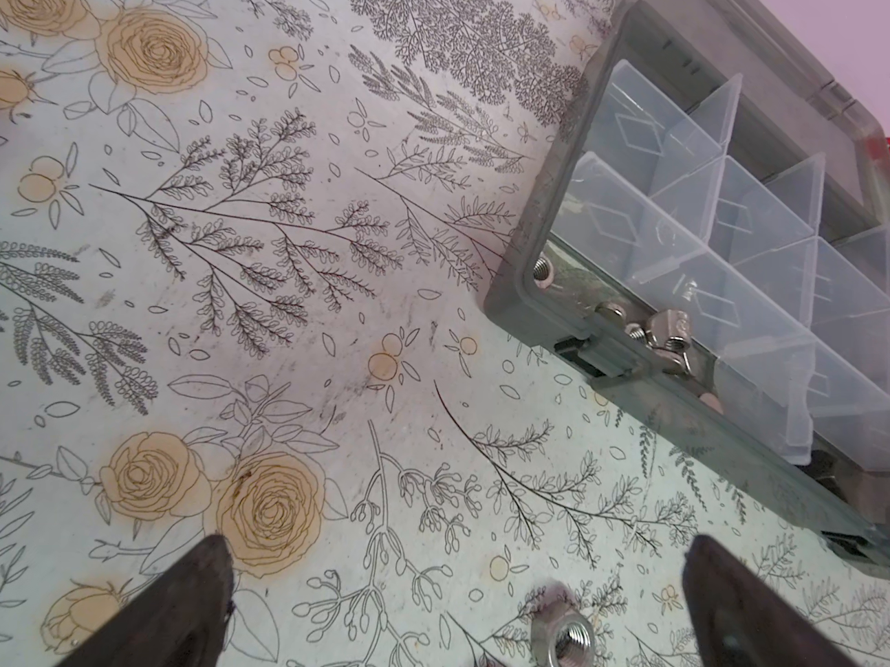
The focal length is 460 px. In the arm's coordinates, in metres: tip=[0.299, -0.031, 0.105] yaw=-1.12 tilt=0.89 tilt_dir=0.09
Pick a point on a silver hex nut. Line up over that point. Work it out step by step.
Silver hex nut: at (566, 639)
Spot straight below the gripper: (352, 522)
Error right in the image ≈ 0.090 m
Error up in the image ≈ -0.045 m
Image right, in the arm's axes = (cos(yaw), sin(yaw)) = (cos(-1.12), sin(-1.12)) = (0.436, -0.900)
Image up, in the arm's axes = (-sin(yaw), cos(yaw)) = (0.900, 0.436)
Move = error right · image right + error up · image up = 0.090 · (0.436, -0.900) + (-0.045) · (0.900, 0.436) = (-0.001, -0.101) m
Target = tip + move = (0.299, -0.031) + (-0.001, -0.101) = (0.298, -0.132) m
Distance to move = √((-0.001)² + (-0.101)²) = 0.101 m
Lined up to begin with (within 0.02 m)? 0.101 ≥ 0.02, so no
